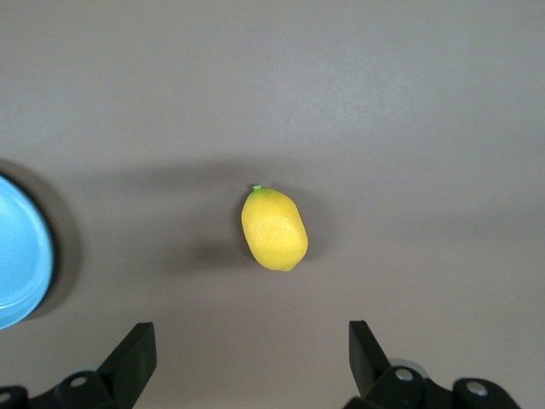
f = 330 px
If the hand sits mid-frame, which side of it, left or right, has less room to spare because of the blue plate at (27, 250)?
(A) left
(B) right
A

To drag the blue plate at (27, 250) away from the centre of the photo, which way should it be pulled, right or left?
(A) right
(B) left
B

